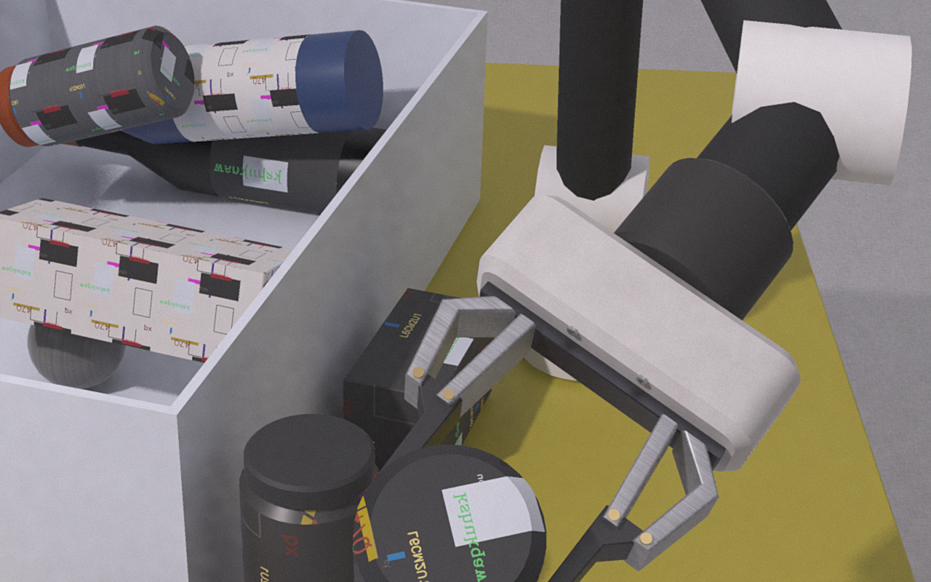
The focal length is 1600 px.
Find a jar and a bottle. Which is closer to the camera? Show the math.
Jar: pixel (303, 498), depth ≈ 80.1 cm
Bottle: pixel (277, 89), depth ≈ 121.3 cm
Depths: 80.1 < 121.3
Closer to the camera: jar
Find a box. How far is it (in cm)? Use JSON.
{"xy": [128, 277], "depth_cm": 99.1}
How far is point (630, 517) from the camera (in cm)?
100.9
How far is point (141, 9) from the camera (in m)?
1.372
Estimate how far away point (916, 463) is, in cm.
217.3
